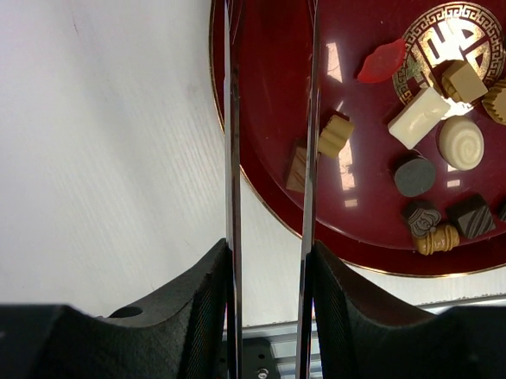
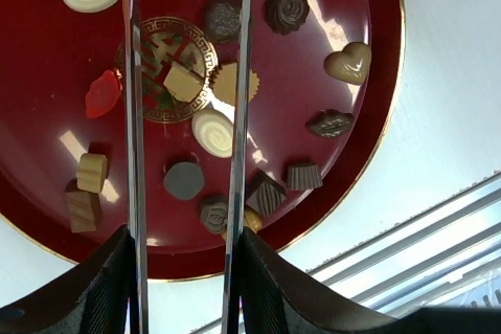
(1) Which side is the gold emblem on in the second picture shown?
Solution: Left.
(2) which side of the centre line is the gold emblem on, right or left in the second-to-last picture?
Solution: Right.
